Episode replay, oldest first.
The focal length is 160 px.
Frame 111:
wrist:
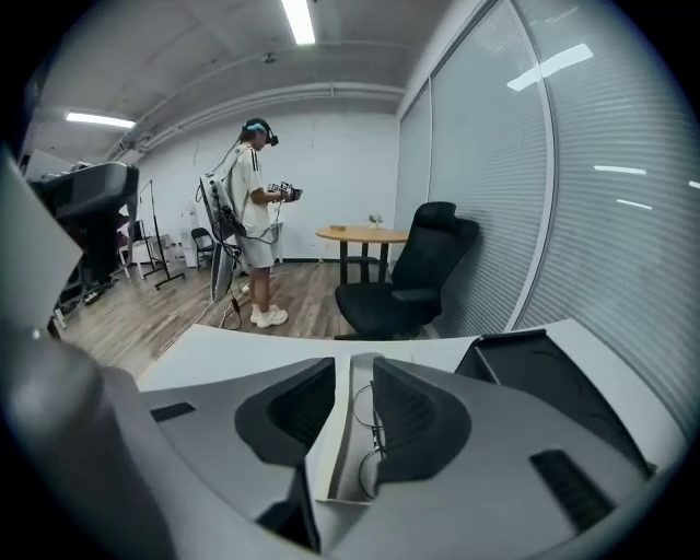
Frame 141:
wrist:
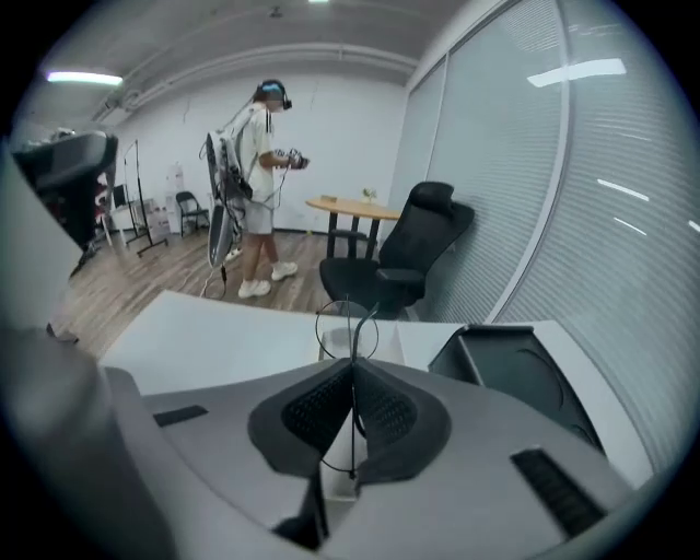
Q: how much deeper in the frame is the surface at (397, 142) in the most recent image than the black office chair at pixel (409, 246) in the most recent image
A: 0.95 m
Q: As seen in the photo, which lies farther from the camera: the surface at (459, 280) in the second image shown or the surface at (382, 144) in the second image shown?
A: The surface at (382, 144) in the second image shown
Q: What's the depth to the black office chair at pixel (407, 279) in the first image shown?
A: 1.11 m
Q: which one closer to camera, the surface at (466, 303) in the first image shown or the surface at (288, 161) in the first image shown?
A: The surface at (466, 303) in the first image shown
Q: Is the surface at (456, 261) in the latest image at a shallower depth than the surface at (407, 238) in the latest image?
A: Yep
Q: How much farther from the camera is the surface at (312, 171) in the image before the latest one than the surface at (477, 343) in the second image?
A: 2.24 m
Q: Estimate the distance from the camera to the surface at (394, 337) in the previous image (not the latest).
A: 0.93 m
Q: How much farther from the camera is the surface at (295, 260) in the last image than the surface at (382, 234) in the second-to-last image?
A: 0.58 m
